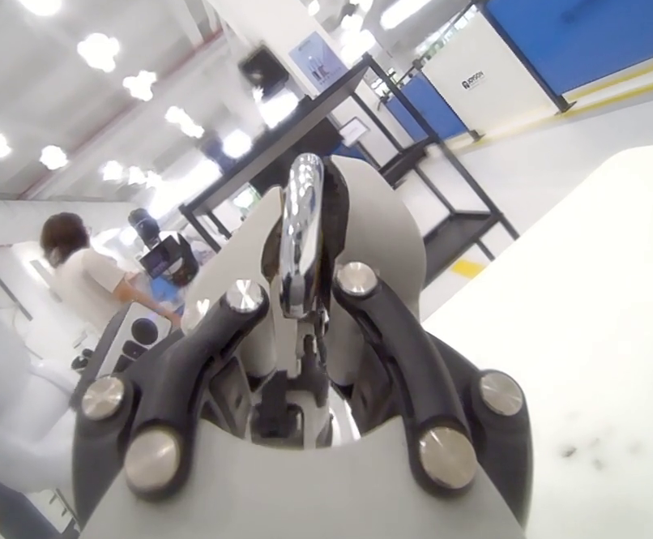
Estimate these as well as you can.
How far is the bench seen at (652, 310) from where the picture was taken? In m, please. 0.4 meters.
I need the actual distance from the bench seen at (652, 310) to the surface at (566, 139), not the on-screen one. In m, please. 2.4 meters.
Estimate how far from the lens the surface at (476, 5) is. In m, please. 2.4 meters.
For this photo, is the surface at (185, 140) or the surface at (576, 41) closer to the camera? The surface at (576, 41).
Distance of the surface at (578, 371) relative to the surface at (476, 5)? In m, please. 2.9 meters.
The surface at (90, 139): less than 8.5 meters from camera? Yes.
If I'm looking through this camera, how far away is the surface at (87, 160)? In m, please. 5.3 meters.
The surface at (578, 371): less than 0.6 meters from camera? Yes.
